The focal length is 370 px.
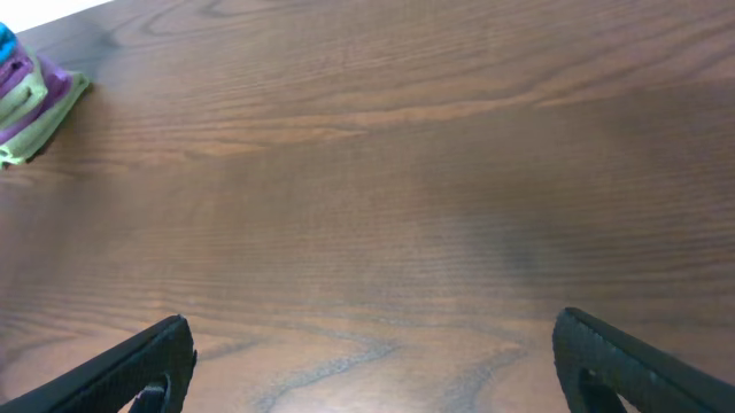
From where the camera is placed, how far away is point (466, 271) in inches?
10.28

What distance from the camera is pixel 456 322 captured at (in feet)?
0.820

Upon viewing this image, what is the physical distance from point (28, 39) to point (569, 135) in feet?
2.879

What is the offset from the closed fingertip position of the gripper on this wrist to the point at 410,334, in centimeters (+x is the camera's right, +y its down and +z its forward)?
(3.2, 5.4, 16.2)

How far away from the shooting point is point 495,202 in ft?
0.899

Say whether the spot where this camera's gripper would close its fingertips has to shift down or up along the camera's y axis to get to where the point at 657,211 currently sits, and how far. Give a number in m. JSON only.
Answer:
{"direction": "up", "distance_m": 0.031}

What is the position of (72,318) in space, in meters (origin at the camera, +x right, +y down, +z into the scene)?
(-0.285, 0.111, 0.361)

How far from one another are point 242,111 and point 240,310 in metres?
0.212

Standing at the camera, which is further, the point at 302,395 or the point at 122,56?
the point at 122,56

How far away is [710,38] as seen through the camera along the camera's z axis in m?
0.272

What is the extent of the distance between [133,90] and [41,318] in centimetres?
29.1

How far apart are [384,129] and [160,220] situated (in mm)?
244

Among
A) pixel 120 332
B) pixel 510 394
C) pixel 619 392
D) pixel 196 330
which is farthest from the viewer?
pixel 120 332

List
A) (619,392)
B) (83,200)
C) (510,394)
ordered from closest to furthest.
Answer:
(619,392)
(510,394)
(83,200)

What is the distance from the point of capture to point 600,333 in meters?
0.077

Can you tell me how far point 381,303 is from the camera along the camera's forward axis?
0.271m

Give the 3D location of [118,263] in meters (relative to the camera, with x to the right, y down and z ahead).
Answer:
(-0.246, 0.059, 0.371)

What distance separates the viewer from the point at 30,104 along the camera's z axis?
46.8cm

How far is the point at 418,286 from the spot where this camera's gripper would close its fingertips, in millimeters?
179

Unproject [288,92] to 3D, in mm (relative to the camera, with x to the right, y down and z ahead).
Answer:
(-79, -118, 390)

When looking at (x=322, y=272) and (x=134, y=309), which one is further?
(x=134, y=309)

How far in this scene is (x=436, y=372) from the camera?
242mm

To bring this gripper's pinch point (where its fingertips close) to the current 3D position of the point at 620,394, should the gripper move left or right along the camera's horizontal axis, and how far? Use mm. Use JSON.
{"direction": "right", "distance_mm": 46}

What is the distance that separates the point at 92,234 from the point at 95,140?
0.459ft

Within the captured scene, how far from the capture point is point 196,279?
332 millimetres

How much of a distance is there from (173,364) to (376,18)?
0.388 meters

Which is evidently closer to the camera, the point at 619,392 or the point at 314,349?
the point at 619,392
